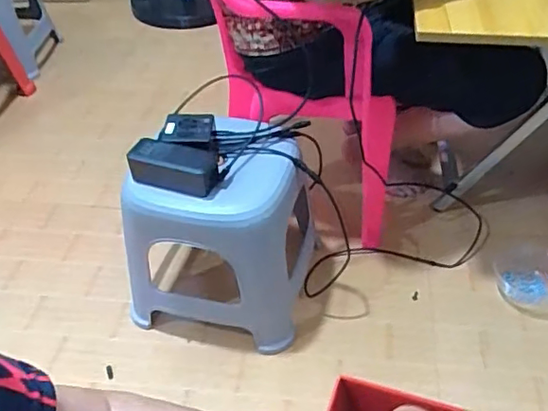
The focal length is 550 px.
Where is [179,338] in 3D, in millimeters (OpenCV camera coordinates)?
(-174, 246, 1019)

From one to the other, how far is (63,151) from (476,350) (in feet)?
3.58

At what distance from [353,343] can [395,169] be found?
1.812ft

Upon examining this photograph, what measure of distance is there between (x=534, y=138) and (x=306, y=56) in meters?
0.60

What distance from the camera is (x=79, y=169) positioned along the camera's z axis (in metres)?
1.38

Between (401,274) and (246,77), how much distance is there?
492mm

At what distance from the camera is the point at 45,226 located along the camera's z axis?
4.153 feet

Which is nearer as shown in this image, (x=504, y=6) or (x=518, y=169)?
(x=504, y=6)

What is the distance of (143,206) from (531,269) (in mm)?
739

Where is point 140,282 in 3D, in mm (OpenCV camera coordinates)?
(-229, 133, 956)

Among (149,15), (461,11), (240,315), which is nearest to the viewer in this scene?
(461,11)

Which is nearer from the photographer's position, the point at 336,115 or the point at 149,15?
the point at 336,115

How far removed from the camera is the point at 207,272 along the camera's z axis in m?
1.13

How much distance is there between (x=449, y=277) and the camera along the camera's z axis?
108.3cm

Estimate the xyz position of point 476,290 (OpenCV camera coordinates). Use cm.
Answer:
(39.9, 16.7, 105.4)

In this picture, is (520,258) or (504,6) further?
(520,258)

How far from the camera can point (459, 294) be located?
41.27 inches

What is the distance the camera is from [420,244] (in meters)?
1.14

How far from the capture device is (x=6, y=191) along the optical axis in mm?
1385

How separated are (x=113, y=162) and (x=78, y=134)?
0.625 ft

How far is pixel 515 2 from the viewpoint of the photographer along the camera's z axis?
880 millimetres

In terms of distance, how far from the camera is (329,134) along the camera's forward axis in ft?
4.11

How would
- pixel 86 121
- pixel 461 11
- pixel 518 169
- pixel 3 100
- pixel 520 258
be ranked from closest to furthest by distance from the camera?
pixel 461 11
pixel 520 258
pixel 518 169
pixel 86 121
pixel 3 100
